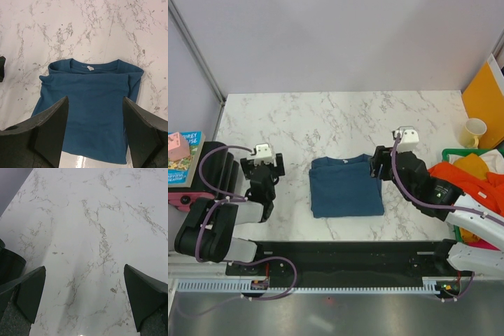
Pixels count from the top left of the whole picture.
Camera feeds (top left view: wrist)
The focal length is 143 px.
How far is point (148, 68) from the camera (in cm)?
38.6
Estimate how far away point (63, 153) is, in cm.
36.7
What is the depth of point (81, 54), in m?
0.46
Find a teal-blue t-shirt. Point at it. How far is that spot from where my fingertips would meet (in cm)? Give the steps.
Where the fingertips would meet: pixel (94, 100), depth ≈ 14.9 cm
Teal-blue t-shirt: pixel (90, 84), depth ≈ 38.9 cm
Forward = object depth - fingertip depth = 38.9 - 14.9 = 24.0 cm
Right of the fingertips ≈ -1.6 cm
Down from the fingertips ≈ -1.1 cm
Distance = sqrt(forward^2 + right^2 + down^2) = sqrt(24.0^2 + (-1.6)^2 + (-1.1)^2) = 24.1 cm
